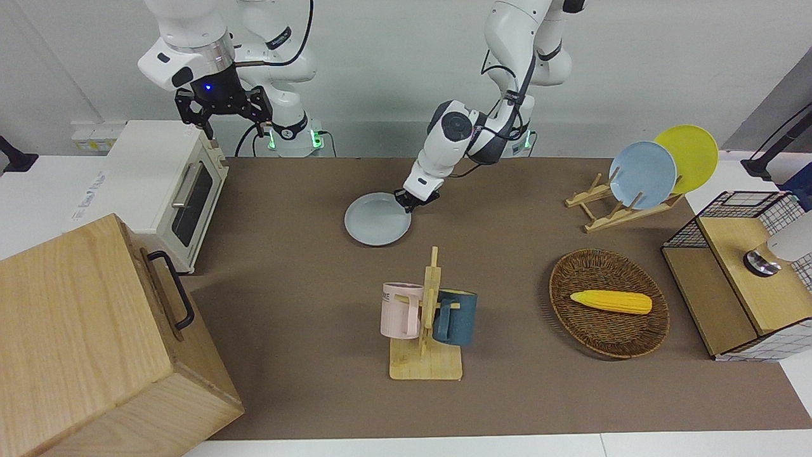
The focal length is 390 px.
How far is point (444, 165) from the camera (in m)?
0.873
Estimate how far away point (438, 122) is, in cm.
83.1
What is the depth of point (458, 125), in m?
0.818
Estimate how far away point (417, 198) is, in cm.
104.3
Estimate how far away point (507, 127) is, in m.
0.889
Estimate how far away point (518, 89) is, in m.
0.861
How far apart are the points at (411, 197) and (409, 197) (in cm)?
0.5
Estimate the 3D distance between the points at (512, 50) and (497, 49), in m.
0.031
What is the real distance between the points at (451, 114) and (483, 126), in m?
0.106
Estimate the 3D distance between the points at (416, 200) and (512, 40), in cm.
44.1
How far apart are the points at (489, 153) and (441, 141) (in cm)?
13.8
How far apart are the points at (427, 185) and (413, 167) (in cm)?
5.6
